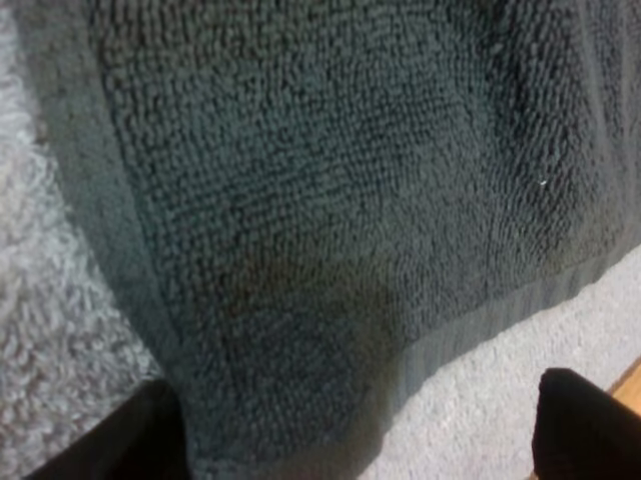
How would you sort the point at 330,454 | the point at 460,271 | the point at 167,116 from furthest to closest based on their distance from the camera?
the point at 460,271 > the point at 330,454 > the point at 167,116

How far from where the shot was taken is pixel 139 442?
3.02 inches

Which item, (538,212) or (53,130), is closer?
(53,130)

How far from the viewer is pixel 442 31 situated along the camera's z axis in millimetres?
117

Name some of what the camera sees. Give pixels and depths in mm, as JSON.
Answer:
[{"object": "towel", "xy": [331, 200], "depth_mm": 112}]

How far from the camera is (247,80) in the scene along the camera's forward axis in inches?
3.65

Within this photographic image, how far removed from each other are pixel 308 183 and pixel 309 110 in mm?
13

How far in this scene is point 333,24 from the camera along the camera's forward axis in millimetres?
102

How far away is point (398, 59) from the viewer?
11.3 centimetres

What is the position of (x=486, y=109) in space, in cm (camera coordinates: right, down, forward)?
(3.3, -3.0, 13.0)

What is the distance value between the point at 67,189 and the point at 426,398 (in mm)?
111

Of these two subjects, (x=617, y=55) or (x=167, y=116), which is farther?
(x=617, y=55)

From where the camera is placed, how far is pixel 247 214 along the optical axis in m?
0.099

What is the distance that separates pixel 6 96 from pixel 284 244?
0.047 m

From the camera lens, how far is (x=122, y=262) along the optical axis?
9.3 centimetres

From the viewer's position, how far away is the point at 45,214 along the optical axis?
0.085 m

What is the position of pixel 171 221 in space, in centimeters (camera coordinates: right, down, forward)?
(-2.4, -0.4, 9.0)

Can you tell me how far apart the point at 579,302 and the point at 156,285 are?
0.161 m
